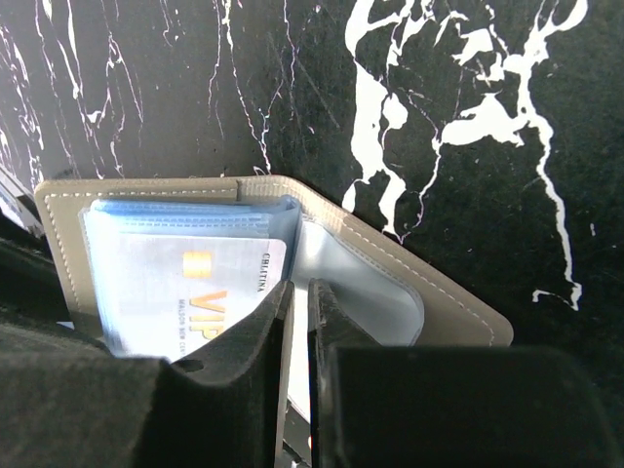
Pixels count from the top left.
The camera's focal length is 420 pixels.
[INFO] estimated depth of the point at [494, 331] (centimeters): 11.1
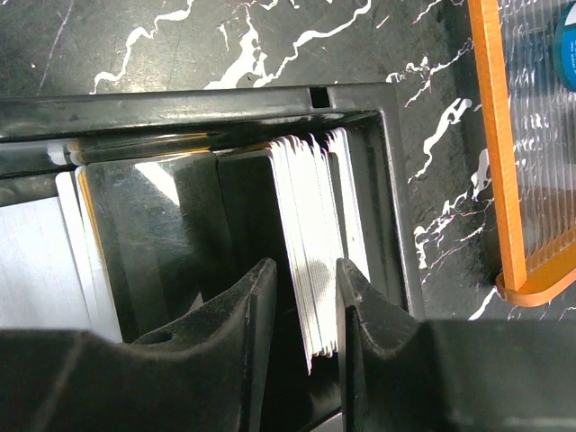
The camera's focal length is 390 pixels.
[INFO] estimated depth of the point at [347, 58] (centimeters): 21.3
